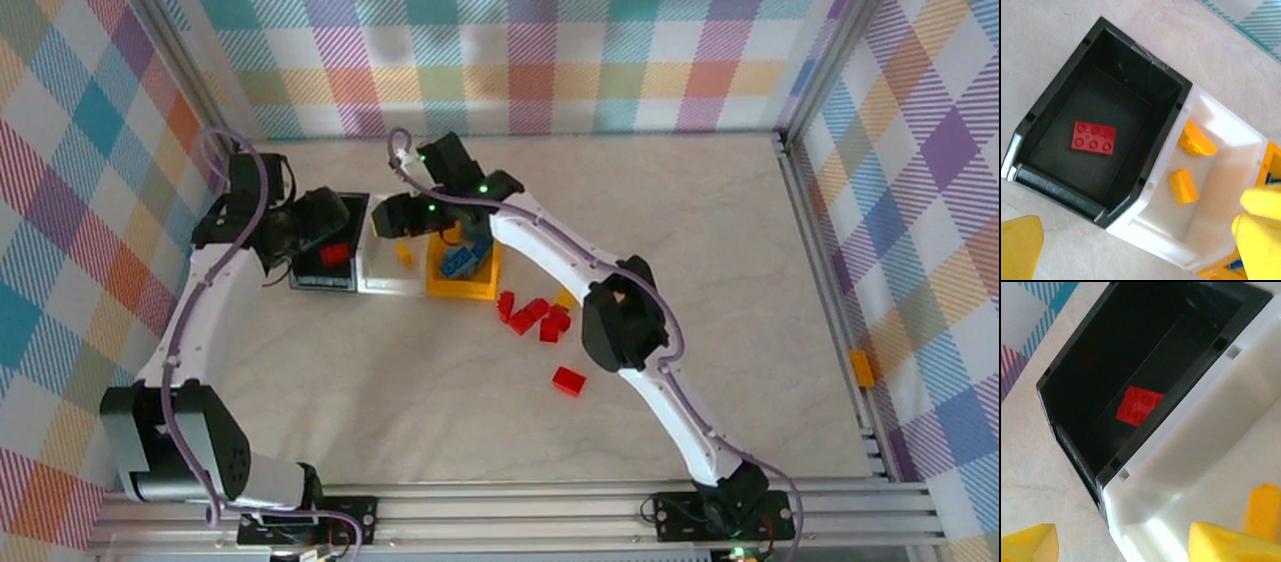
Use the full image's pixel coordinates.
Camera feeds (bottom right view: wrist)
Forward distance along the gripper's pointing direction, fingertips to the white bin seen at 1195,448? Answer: Approximately 0.089 m.
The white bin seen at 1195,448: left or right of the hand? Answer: Right, no doubt.
